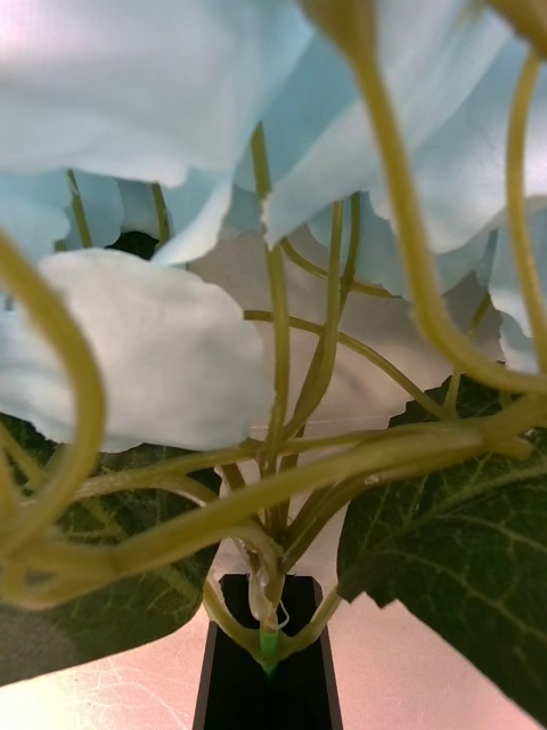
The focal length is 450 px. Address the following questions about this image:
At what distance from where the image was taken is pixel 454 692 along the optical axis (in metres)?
0.122

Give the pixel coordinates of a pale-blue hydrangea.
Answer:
(147, 330)

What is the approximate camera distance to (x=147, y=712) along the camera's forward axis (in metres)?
0.119

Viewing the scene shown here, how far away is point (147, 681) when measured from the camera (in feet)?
0.381

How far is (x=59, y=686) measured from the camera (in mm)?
116
